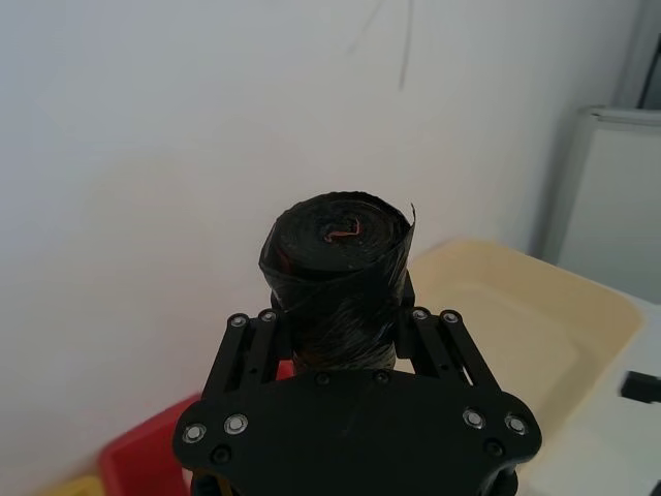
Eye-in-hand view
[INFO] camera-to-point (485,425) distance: 3.9 inches
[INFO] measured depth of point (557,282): 21.0 inches
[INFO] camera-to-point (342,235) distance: 5.7 inches
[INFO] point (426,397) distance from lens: 4.2 inches
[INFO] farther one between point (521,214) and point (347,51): Point (521,214)
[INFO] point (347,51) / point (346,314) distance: 11.5 inches
